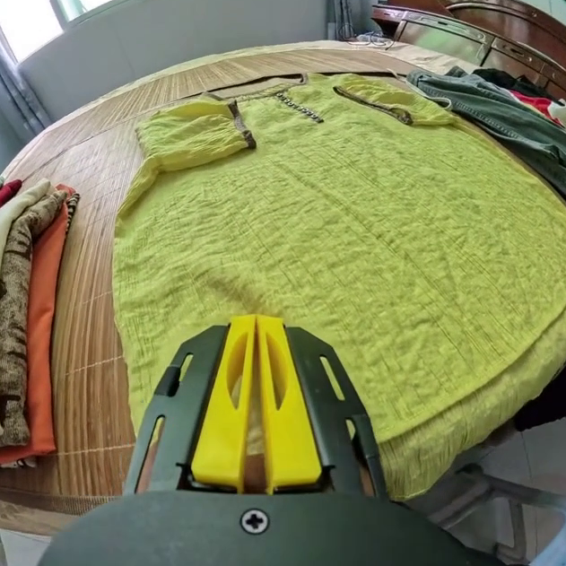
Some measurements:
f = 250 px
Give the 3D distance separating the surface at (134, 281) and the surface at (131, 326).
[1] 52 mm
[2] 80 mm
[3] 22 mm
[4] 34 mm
[1] 52 mm
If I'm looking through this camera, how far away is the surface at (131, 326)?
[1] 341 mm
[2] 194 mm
[2] 194 mm
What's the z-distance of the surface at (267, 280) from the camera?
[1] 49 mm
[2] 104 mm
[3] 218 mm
[3] 218 mm
